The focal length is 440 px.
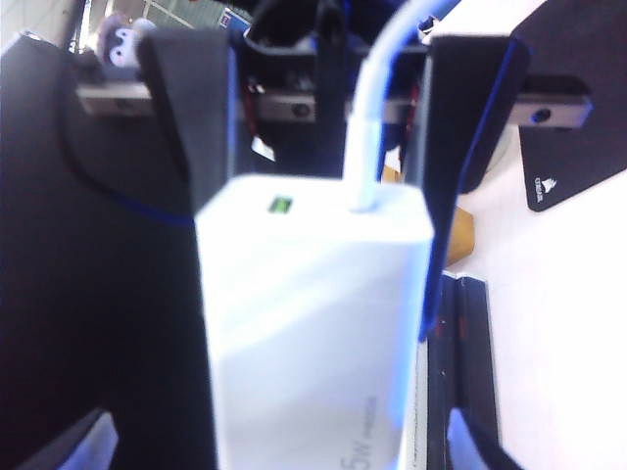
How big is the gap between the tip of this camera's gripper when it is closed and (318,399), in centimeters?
1.1

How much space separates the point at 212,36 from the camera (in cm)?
12.1

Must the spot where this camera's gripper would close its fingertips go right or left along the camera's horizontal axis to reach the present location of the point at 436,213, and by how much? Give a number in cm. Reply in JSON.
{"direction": "right", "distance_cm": 3.7}

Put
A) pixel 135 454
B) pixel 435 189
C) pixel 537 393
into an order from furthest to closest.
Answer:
pixel 537 393 > pixel 135 454 > pixel 435 189

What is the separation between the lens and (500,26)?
2.099 ft

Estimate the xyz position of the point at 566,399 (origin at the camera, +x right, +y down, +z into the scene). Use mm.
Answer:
(183, 122, 334)

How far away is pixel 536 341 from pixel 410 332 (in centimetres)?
34.2

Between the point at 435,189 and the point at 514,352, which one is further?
the point at 514,352

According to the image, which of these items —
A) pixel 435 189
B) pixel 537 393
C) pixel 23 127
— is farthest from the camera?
pixel 23 127

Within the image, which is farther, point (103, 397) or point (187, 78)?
point (103, 397)

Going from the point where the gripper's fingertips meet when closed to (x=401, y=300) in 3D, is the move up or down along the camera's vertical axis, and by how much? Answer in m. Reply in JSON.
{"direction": "up", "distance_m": 0.026}

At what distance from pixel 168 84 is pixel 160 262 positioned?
30.6 cm

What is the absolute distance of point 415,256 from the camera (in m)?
0.080

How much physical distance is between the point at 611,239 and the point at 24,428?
454mm

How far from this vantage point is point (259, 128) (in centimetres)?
15.8

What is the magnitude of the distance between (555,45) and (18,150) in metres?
0.560

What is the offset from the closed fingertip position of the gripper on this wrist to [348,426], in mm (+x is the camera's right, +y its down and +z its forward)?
(15, 2, -2)

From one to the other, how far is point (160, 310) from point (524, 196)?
1.213 feet

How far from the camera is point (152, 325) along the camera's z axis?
0.372 meters

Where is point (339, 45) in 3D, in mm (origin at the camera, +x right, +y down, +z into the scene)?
(5, -57, 132)

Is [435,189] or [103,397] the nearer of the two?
[435,189]

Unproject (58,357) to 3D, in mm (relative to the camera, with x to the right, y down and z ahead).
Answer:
(-193, 89, 327)

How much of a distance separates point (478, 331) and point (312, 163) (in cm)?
30.8

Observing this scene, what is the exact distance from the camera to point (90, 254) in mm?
371

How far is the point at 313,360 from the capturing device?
0.087 m

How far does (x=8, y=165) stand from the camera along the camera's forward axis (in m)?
0.367

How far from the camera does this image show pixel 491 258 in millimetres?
462
